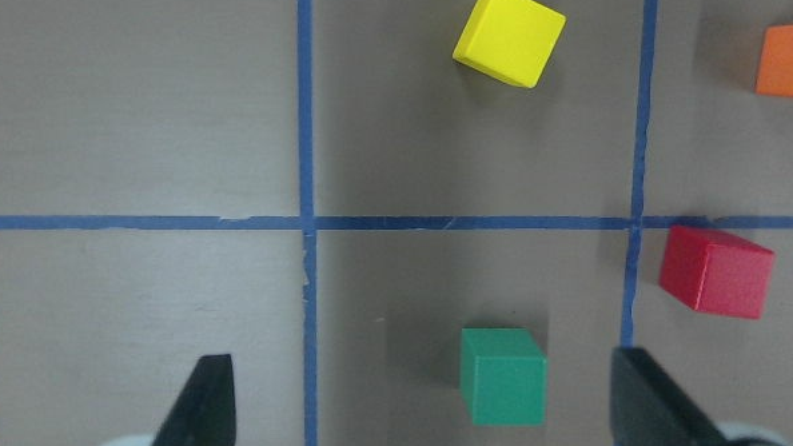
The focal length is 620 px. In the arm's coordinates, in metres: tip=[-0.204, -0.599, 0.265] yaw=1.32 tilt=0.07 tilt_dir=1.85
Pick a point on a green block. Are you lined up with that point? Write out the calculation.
Green block: at (503, 366)
Spot straight below the gripper: (364, 192)
Gap right in the image ≈ 0.089 m
Gap up in the image ≈ -0.114 m
Image right, in the arm's axes = (cos(yaw), sin(yaw)) = (cos(1.32), sin(1.32)) = (0.248, 0.969)
Image up, in the arm's axes = (-sin(yaw), cos(yaw)) = (-0.969, 0.248)
Move = gap right × image right + gap up × image up = 0.089 × (0.248, 0.969) + (-0.114) × (-0.969, 0.248) = (0.133, 0.058) m
Target = tip + move = (-0.204, -0.599) + (0.133, 0.058) = (-0.071, -0.541) m
Distance to move = √(0.133² + 0.058²) = 0.145 m
Lined up (within 0.02 m)? 0.145 ≥ 0.02, so no
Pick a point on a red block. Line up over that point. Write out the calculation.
Red block: at (717, 273)
Spot straight below the gripper: (364, 192)
Gap right in the image ≈ 0.234 m
Gap up in the image ≈ -0.056 m
Image right, in the arm's axes = (cos(yaw), sin(yaw)) = (cos(1.32), sin(1.32)) = (0.248, 0.969)
Image up, in the arm's axes = (-sin(yaw), cos(yaw)) = (-0.969, 0.248)
Move = gap right × image right + gap up × image up = 0.234 × (0.248, 0.969) + (-0.056) × (-0.969, 0.248) = (0.112, 0.213) m
Target = tip + move = (-0.204, -0.599) + (0.112, 0.213) = (-0.092, -0.386) m
Distance to move = √(0.112² + 0.213²) = 0.241 m
Lined up before moving (within 0.02 m)? 0.241 ≥ 0.02, so no
